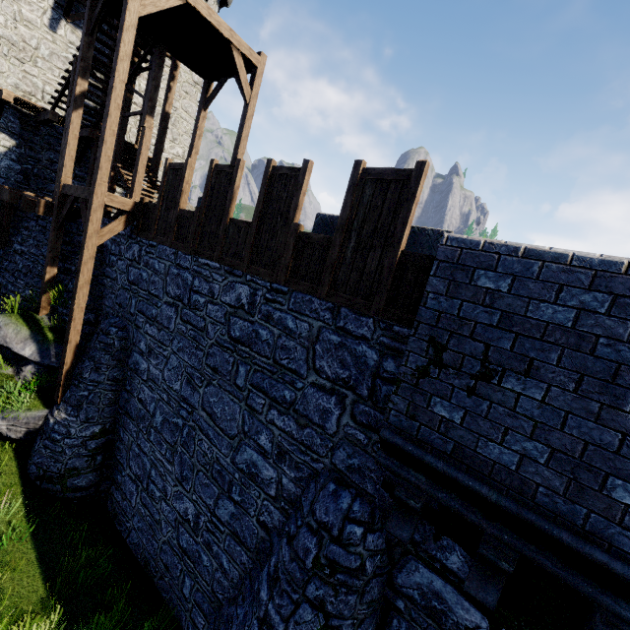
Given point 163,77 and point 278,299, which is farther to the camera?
point 163,77

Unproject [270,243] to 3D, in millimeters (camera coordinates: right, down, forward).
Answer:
(-845, -1347, 5945)

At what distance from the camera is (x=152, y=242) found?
28.6 ft

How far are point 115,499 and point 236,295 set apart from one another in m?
7.57

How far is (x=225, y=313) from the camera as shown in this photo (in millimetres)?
6672

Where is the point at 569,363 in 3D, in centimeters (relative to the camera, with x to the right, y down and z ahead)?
(237, 45, 294)

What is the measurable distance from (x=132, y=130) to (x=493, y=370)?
20.8 metres

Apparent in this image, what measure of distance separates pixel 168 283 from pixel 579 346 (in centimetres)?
814

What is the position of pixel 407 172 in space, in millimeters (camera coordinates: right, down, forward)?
(1290, -1993, 4414)

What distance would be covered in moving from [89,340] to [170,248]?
5.06 m

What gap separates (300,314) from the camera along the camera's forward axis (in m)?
5.48

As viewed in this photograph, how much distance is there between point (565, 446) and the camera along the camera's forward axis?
9.57 feet

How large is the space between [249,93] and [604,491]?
12.9m

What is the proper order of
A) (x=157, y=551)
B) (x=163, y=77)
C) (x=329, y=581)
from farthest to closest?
(x=163, y=77) > (x=157, y=551) > (x=329, y=581)

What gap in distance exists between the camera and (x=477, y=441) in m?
3.35

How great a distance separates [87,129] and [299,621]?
18.2 metres

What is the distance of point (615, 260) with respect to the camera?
2793 mm

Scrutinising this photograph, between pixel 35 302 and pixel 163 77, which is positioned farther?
pixel 163 77

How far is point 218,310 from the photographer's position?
6.84 metres

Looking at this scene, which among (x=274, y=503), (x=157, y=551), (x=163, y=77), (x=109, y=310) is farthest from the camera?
(x=163, y=77)

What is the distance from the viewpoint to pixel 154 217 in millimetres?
8539

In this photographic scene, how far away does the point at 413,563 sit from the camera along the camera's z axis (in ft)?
13.6

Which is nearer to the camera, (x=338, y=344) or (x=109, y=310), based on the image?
(x=338, y=344)
